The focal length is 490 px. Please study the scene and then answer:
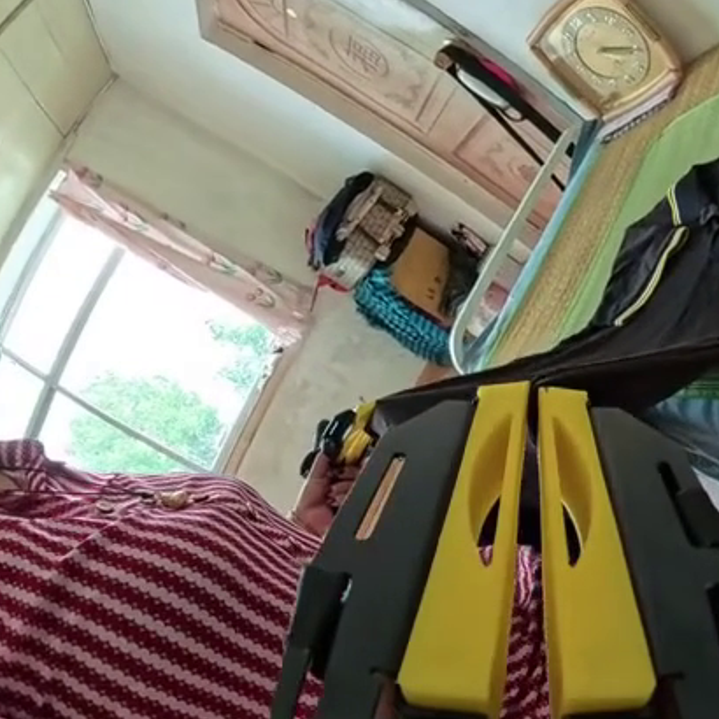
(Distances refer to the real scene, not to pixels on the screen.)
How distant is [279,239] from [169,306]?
1215mm

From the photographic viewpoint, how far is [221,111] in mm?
4097

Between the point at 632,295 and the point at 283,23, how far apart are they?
9.108 feet

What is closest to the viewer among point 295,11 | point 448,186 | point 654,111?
point 654,111

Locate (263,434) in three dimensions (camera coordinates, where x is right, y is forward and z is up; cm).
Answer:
(-87.5, 447.4, -64.3)

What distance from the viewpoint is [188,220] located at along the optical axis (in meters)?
4.411

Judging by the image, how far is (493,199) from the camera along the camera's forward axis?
127.28 inches

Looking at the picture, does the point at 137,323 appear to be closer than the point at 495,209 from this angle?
No

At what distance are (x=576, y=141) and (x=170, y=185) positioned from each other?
3.729m

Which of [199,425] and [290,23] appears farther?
[199,425]

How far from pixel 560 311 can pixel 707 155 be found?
0.601 meters

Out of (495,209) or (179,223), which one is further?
(179,223)

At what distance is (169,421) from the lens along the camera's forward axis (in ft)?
15.368

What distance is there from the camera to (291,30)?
8.904ft

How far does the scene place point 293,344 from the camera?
4.510m

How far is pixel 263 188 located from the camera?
450.4cm

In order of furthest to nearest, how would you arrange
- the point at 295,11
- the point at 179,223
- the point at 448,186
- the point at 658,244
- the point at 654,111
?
1. the point at 179,223
2. the point at 448,186
3. the point at 295,11
4. the point at 654,111
5. the point at 658,244

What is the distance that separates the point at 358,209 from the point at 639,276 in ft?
8.766

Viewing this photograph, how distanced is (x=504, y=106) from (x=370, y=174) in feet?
5.045

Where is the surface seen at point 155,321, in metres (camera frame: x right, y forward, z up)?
(-1.957, 4.664, 0.370)

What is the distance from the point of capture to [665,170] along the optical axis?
45.00 inches

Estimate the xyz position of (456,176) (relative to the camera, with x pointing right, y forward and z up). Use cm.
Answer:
(60.1, 322.1, 125.3)

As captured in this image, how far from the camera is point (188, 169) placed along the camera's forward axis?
14.600 feet
